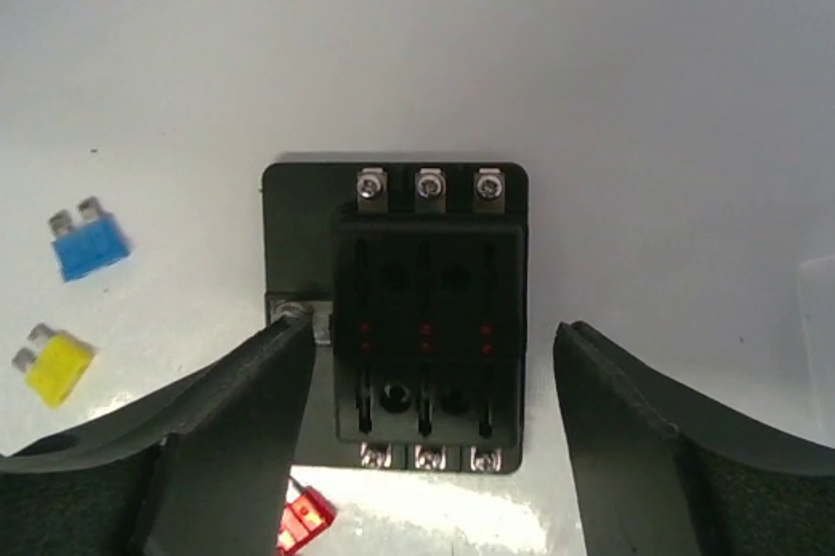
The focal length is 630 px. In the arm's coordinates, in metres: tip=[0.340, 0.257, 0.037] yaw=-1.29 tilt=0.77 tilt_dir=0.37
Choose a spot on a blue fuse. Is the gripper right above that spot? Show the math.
Blue fuse: pixel (90, 245)
Going straight down, the gripper lands at: (423, 329)
Offset right in the picture ≈ -0.096 m
Offset up in the picture ≈ 0.018 m
Picture right, in the arm's axes = (cos(yaw), sin(yaw)) = (cos(-1.29), sin(-1.29)) = (0.277, -0.961)
Picture up, in the arm's axes = (-sin(yaw), cos(yaw)) = (0.961, 0.277)
Move = offset right × picture right + offset up × picture up = -0.096 × (0.277, -0.961) + 0.018 × (0.961, 0.277) = (-0.009, 0.097) m
New position = tip + move = (0.340, 0.257) + (-0.009, 0.097) = (0.331, 0.354) m
Distance to move = √((-0.009)² + 0.097²) = 0.097 m
Lined up (within 0.02 m)? 0.097 ≥ 0.02, so no
